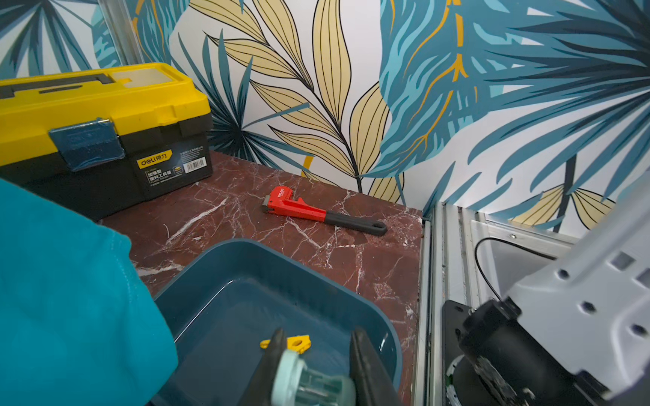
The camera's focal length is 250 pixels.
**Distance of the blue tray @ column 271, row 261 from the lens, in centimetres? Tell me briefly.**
Roughly 32.3 cm.

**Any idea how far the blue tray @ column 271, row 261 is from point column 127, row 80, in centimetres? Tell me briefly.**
Around 36.7 cm.

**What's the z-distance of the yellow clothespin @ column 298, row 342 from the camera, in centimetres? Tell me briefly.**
The depth is 29.6 cm.

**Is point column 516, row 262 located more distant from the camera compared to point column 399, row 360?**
Yes

